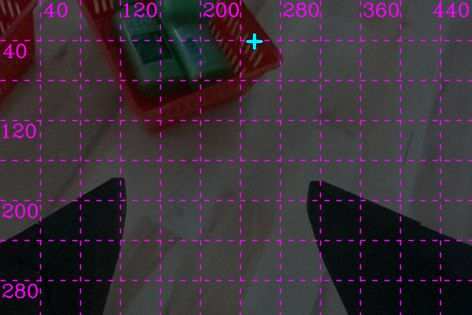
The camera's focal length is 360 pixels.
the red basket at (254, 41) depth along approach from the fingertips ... 19.2 centimeters.
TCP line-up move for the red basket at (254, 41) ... 4.4 centimeters to the right and 2.7 centimeters up.
